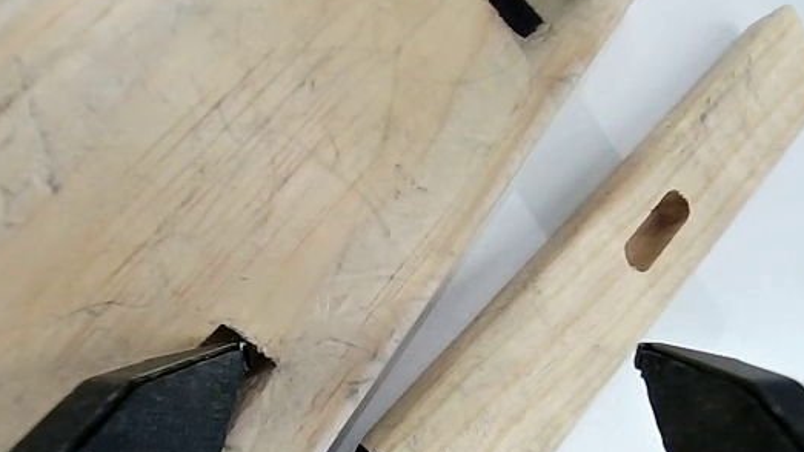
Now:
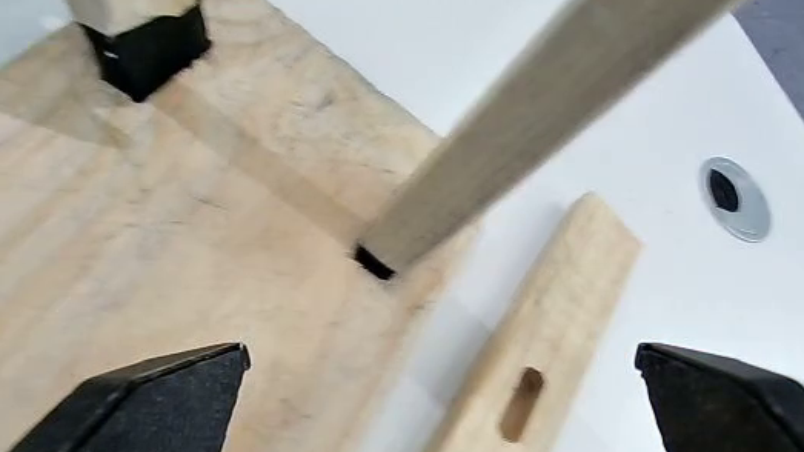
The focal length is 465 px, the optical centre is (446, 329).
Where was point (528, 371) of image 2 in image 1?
[672, 196]
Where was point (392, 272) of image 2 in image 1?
[539, 22]
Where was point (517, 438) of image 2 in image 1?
[643, 267]
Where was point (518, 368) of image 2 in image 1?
[663, 189]
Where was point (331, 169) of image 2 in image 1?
out of view
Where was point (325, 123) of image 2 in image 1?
out of view
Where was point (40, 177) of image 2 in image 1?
out of view
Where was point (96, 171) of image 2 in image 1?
out of view
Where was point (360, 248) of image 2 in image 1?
out of view
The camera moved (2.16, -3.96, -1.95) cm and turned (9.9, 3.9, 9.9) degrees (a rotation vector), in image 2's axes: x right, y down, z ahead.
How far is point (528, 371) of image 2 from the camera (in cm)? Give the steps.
In image 1: (672, 196)
Lens distortion: small
With the camera's turn undone = (672, 196) rotated by (-9.9, -3.9, -9.9) degrees = (609, 250)
Parallax in y = 250 - 371 = -121 px
Pixels from centre = 250 - 329 = -79 px
Depth = (focal length * move down - pixels from centre * move ahead) / parallax = (465 * (-3.96) - (-79) * (-1.95)) / (-121) = (-1841.4 - 154.05) / (-121) = -1995.45 / (-121) = 16.5 cm
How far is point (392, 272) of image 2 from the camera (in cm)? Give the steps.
In image 1: (539, 22)
Lens distortion: small
With the camera's turn undone = (539, 22) rotated by (-9.9, -3.9, -9.9) degrees = (457, 121)
Parallax in y = 121 - 272 = -151 px
Pixels from centre = 121 - 329 = -208 px
Depth = (focal length * move down - pixels from centre * move ahead) / parallax = (465 * (-3.96) - (-208) * (-1.95)) / (-151) = (-1841.4 - 405.6) / (-151) = -2247 / (-151) = 14.9 cm
